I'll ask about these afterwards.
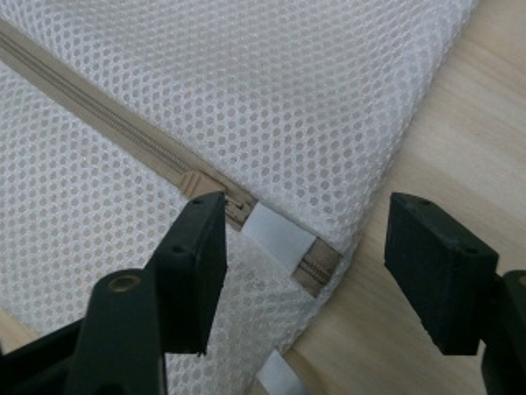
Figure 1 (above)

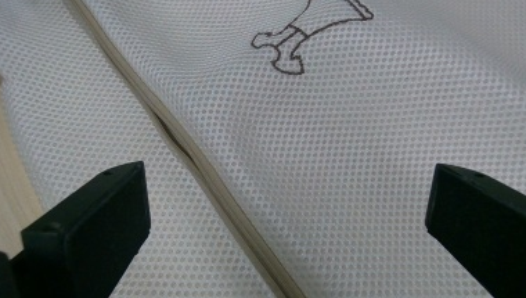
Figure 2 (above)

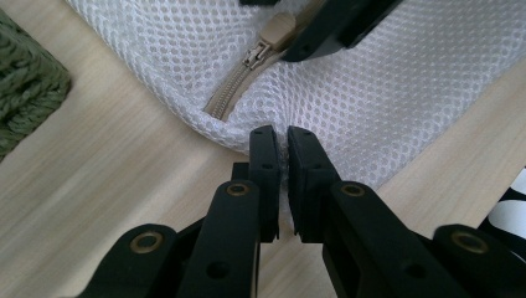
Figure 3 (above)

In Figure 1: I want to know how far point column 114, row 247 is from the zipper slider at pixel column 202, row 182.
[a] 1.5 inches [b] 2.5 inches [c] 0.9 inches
[a]
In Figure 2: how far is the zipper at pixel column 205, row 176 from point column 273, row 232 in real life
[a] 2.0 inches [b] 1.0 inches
[a]
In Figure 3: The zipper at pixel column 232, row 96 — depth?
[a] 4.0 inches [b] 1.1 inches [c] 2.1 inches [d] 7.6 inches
[a]
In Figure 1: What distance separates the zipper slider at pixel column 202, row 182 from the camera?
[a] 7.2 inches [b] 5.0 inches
[b]
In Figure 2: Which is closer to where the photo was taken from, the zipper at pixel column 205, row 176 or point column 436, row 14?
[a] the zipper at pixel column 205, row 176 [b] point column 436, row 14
[a]
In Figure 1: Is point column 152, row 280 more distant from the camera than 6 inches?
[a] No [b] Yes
[a]
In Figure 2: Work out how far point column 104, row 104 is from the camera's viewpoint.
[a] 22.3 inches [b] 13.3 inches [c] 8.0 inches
[c]
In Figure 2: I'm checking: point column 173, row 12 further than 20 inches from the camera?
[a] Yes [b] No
[b]
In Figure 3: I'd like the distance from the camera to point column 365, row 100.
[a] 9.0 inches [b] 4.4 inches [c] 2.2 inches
[b]
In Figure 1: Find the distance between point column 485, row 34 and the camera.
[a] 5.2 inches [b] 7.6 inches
[a]
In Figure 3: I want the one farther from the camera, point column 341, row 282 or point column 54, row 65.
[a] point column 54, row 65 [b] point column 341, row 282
[a]
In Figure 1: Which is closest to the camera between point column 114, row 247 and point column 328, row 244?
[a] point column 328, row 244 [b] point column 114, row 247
[a]
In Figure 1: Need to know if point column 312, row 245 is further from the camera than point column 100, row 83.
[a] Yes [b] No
[b]
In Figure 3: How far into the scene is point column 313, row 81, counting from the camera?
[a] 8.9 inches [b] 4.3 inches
[b]
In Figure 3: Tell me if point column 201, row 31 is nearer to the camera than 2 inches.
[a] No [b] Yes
[a]
